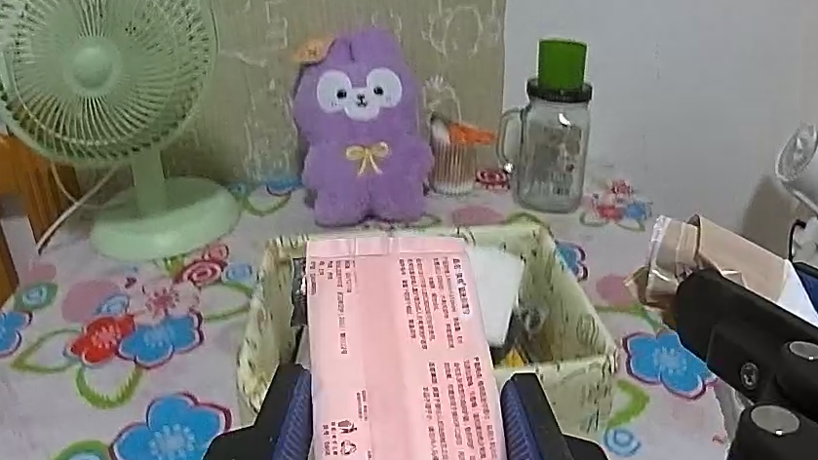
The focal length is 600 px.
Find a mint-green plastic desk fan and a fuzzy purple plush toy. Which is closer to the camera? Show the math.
Mint-green plastic desk fan: at (100, 33), depth ≈ 42.8 cm
Fuzzy purple plush toy: at (355, 99), depth ≈ 62.1 cm
Depths: 42.8 < 62.1
Closer to the camera: mint-green plastic desk fan
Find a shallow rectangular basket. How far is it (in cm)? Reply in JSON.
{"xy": [577, 376], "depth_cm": 28.7}
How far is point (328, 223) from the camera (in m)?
0.631
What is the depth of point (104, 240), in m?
0.583
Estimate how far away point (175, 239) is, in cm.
58.4
